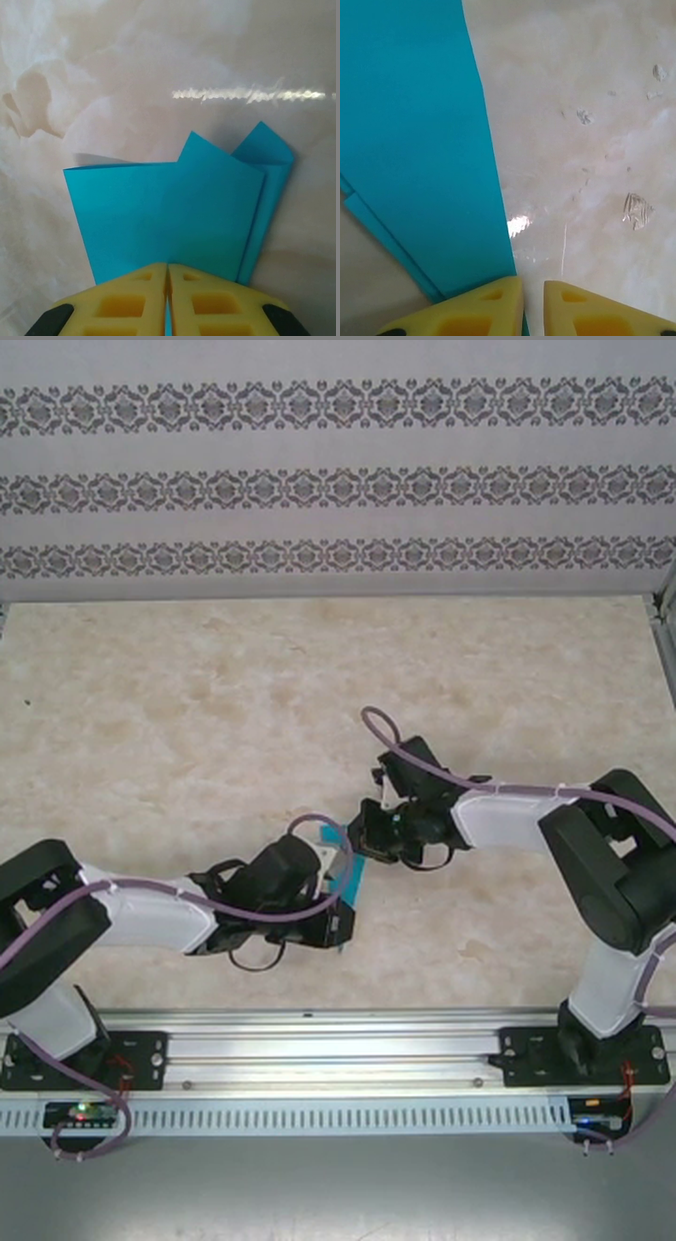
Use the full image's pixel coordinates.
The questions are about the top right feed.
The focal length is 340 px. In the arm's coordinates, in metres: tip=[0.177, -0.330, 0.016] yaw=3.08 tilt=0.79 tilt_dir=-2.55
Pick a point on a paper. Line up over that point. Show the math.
Paper: at (374, 93)
Spot straight below the gripper: (522, 290)
Offset right in the picture: about -0.040 m
Offset up in the picture: about 0.052 m
Picture right, in the arm's axes = (cos(yaw), sin(yaw)) = (cos(3.08), sin(3.08)) = (-0.998, 0.062)
Picture up, in the arm's axes = (-sin(yaw), cos(yaw)) = (-0.062, -0.998)
Move = offset right * picture right + offset up * picture up = -0.040 * (-0.998, 0.062) + 0.052 * (-0.062, -0.998) = (0.037, -0.054) m
Goal = tip + move = (0.177, -0.330) + (0.037, -0.054) = (0.214, -0.384) m
Length of the move = sqrt(0.037^2 + (-0.054)^2) = 0.065 m
Lined up before the move (within 0.02 m)? 0.065 >= 0.02, so no
